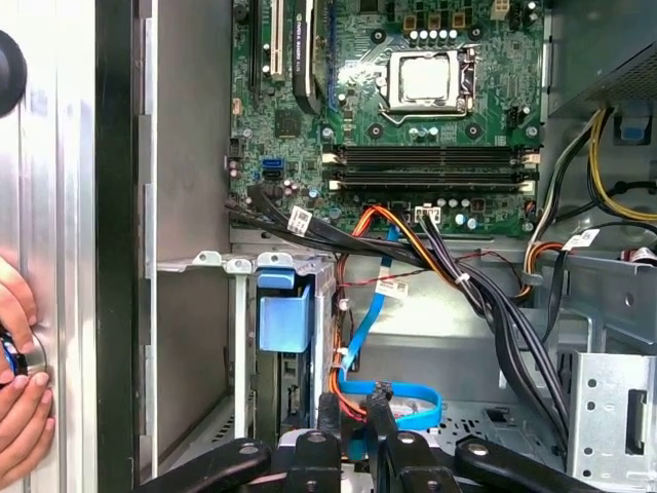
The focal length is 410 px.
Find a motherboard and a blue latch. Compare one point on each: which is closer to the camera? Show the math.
Motherboard: at (400, 105), depth ≈ 31.5 cm
Blue latch: at (283, 318), depth ≈ 19.5 cm
Comparison: 19.5 < 31.5
Closer: blue latch
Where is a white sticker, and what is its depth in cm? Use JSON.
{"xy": [300, 218], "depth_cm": 26.0}
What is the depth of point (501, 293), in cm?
26.0
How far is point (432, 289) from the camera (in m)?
0.34
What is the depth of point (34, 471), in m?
0.39
